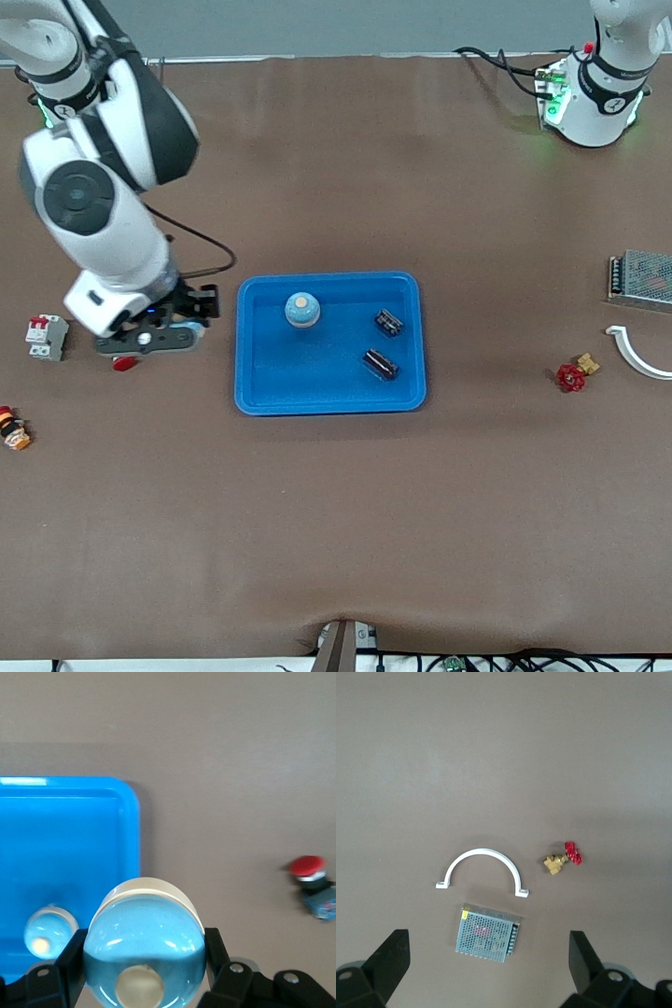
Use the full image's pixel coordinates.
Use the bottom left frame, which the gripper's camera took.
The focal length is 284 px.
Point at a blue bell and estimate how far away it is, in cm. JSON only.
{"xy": [143, 951], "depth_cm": 11.6}
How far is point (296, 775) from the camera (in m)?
0.347
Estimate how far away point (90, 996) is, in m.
0.397
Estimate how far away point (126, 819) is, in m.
0.329
